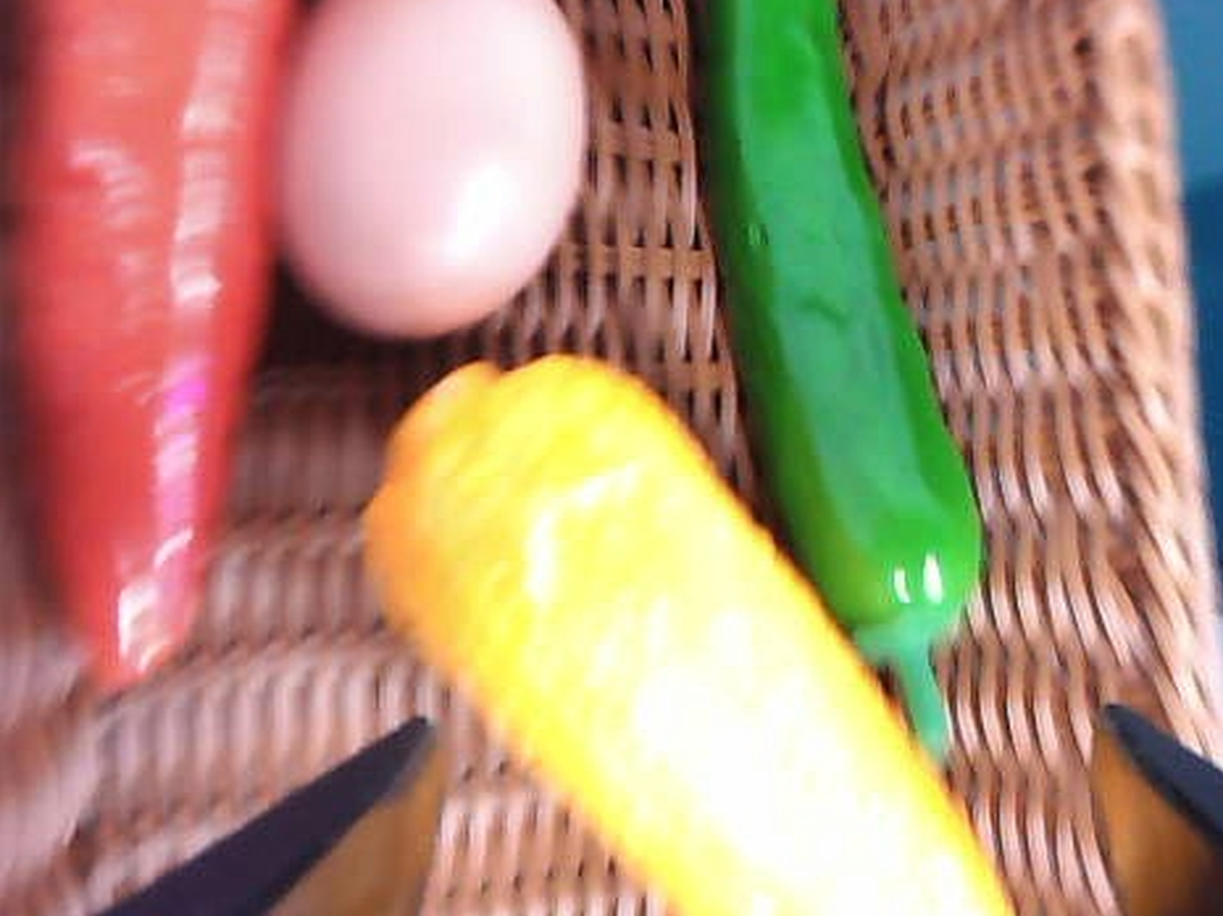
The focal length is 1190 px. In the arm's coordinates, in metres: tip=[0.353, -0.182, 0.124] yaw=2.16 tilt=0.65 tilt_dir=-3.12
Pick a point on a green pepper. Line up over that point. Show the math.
Green pepper: pixel (835, 327)
Going straight down, the gripper lands at: (667, 728)
Error right in the image ≈ 0.032 m
Error up in the image ≈ 0.062 m
Image right, in the arm's axes = (cos(yaw), sin(yaw)) = (cos(2.16), sin(2.16)) = (-0.556, 0.831)
Image up, in the arm's axes = (-sin(yaw), cos(yaw)) = (-0.831, -0.556)
Move = error right × image right + error up × image up = 0.032 × (-0.556, 0.831) + 0.062 × (-0.831, -0.556) = (-0.069, -0.008) m
New position = tip + move = (0.353, -0.182) + (-0.069, -0.008) = (0.284, -0.190) m
Length of the move = √((-0.069)² + (-0.008)²) = 0.069 m
Already lined up (within 0.02 m)? 0.069 ≥ 0.02, so no
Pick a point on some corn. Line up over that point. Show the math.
Corn: pixel (700, 709)
Going straight down, the gripper lands at: (667, 728)
Error right in the image ≈ 0.005 m
Error up in the image ≈ 0.002 m
Image right, in the arm's axes = (cos(yaw), sin(yaw)) = (cos(2.16), sin(2.16)) = (-0.556, 0.831)
Image up, in the arm's axes = (-sin(yaw), cos(yaw)) = (-0.831, -0.556)
Move = error right × image right + error up × image up = 0.005 × (-0.556, 0.831) + 0.002 × (-0.831, -0.556) = (-0.004, 0.003) m
New position = tip + move = (0.353, -0.182) + (-0.004, 0.003) = (0.349, -0.179) m
Length of the move = √((-0.004)² + 0.003²) = 0.005 m
Already lined up (within 0.02 m)? 0.005 < 0.02, so yes
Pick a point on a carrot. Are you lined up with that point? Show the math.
Carrot: pixel (148, 222)
Going straight down, the gripper lands at: (667, 728)
Error right in the image ≈ -0.067 m
Error up in the image ≈ 0.065 m
Image right, in the arm's axes = (cos(yaw), sin(yaw)) = (cos(2.16), sin(2.16)) = (-0.556, 0.831)
Image up, in the arm's axes = (-sin(yaw), cos(yaw)) = (-0.831, -0.556)
Move = error right × image right + error up × image up = -0.067 × (-0.556, 0.831) + 0.065 × (-0.831, -0.556) = (-0.017, -0.092) m
New position = tip + move = (0.353, -0.182) + (-0.017, -0.092) = (0.336, -0.274) m
Length of the move = √((-0.017)² + (-0.092)²) = 0.094 m
Lined up (within 0.02 m)? 0.094 ≥ 0.02, so no
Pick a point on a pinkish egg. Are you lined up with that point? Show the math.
Pinkish egg: pixel (430, 130)
Going straight down, the gripper lands at: (667, 728)
Error right in the image ≈ -0.033 m
Error up in the image ≈ 0.080 m
Image right, in the arm's axes = (cos(yaw), sin(yaw)) = (cos(2.16), sin(2.16)) = (-0.556, 0.831)
Image up, in the arm's axes = (-sin(yaw), cos(yaw)) = (-0.831, -0.556)
Move = error right × image right + error up × image up = -0.033 × (-0.556, 0.831) + 0.080 × (-0.831, -0.556) = (-0.048, -0.072) m
New position = tip + move = (0.353, -0.182) + (-0.048, -0.072) = (0.305, -0.254) m
Length of the move = √((-0.048)² + (-0.072)²) = 0.087 m
Lined up (within 0.02 m)? 0.087 ≥ 0.02, so no
